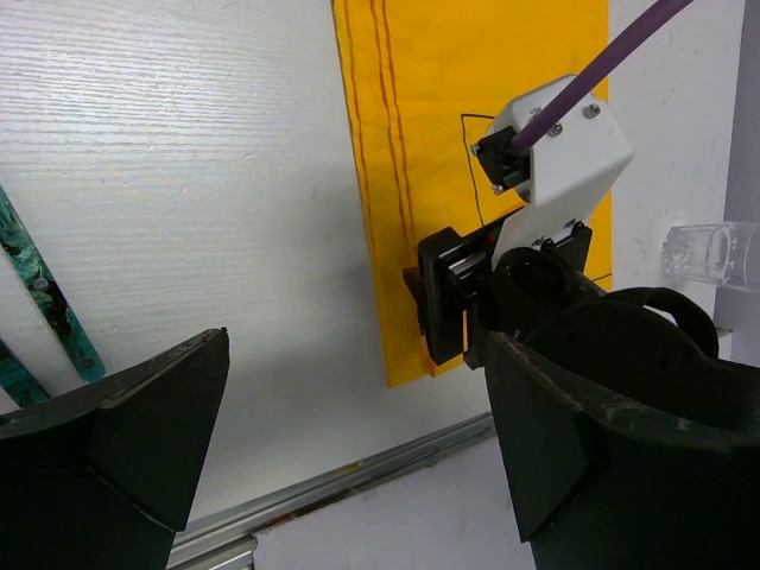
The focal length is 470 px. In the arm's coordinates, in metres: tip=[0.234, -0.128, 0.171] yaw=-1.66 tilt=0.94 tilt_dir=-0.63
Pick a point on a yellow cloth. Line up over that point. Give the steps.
Yellow cloth: at (429, 64)
Spot straight below the gripper: (210, 292)
Offset right in the image: about 0.160 m
Offset up in the image: about 0.158 m
Image right, in the arm's axes = (cos(yaw), sin(yaw)) = (cos(-1.66), sin(-1.66)) = (-0.089, -0.996)
Image up, in the arm's axes = (-sin(yaw), cos(yaw)) = (0.996, -0.089)
Move = offset right * image right + offset up * image up = 0.160 * (-0.089, -0.996) + 0.158 * (0.996, -0.089) = (0.143, -0.173) m
New position = tip + move = (0.234, -0.128) + (0.143, -0.173) = (0.377, -0.301) m
Length of the move = sqrt(0.143^2 + (-0.173)^2) = 0.224 m
Lined up before moving (within 0.02 m)? 0.224 >= 0.02, so no
